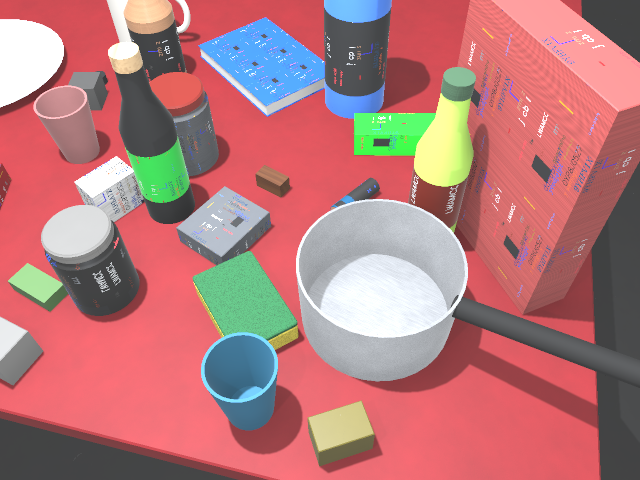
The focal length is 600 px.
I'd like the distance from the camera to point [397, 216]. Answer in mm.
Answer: 660
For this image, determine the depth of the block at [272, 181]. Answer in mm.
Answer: 769
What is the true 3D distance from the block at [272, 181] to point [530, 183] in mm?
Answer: 328
